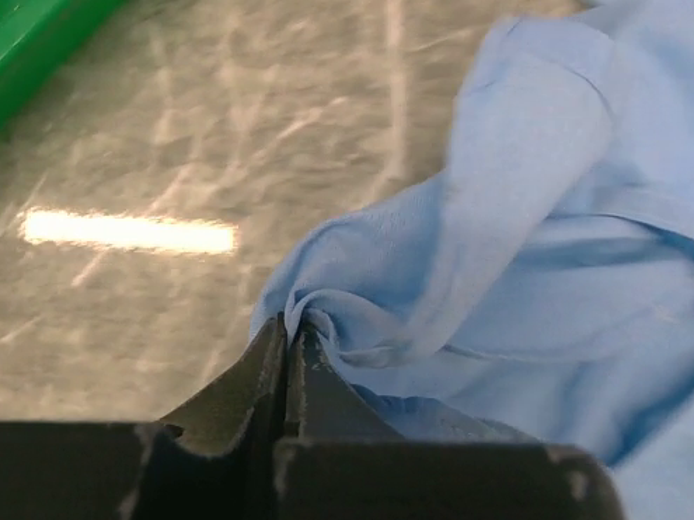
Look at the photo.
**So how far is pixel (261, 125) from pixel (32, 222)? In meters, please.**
0.12 m

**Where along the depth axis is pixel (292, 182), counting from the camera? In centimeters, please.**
29 cm

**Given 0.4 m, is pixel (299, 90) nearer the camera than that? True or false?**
True

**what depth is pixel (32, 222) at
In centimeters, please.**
26 cm

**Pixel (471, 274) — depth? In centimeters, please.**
22 cm

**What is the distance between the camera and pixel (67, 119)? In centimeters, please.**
27 cm

